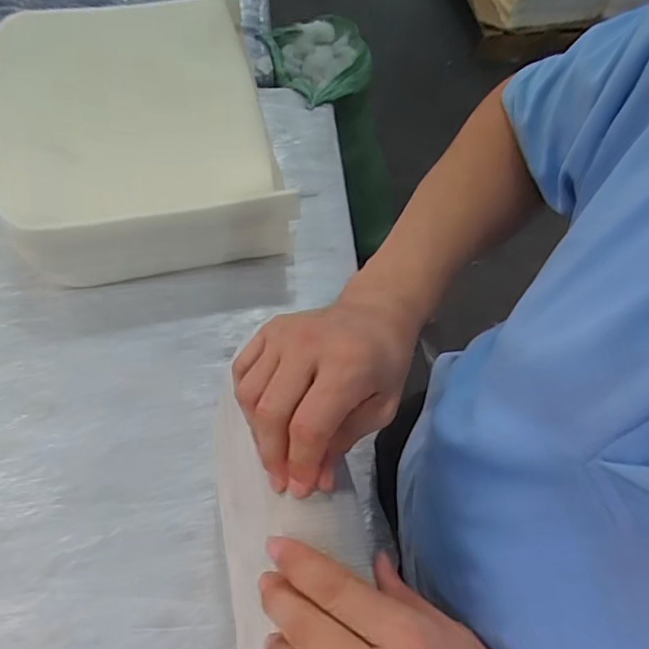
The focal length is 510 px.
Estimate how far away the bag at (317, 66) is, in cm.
113.5
